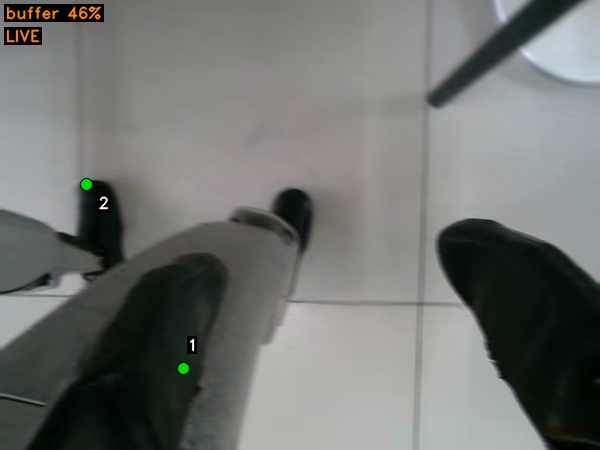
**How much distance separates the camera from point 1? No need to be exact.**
Roughly 73 millimetres from the viewpoint.

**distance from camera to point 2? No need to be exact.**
It's 598 millimetres away.

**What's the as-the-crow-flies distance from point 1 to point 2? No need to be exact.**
615 millimetres or so.

